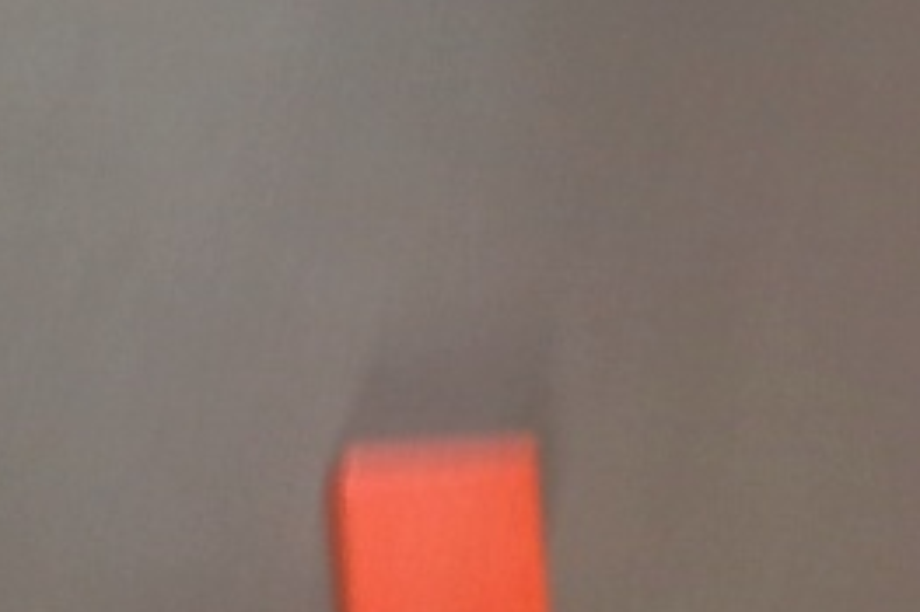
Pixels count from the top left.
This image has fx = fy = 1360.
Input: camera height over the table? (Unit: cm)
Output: 38.5 centimetres
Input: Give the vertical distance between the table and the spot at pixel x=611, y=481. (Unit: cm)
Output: 0.0 centimetres
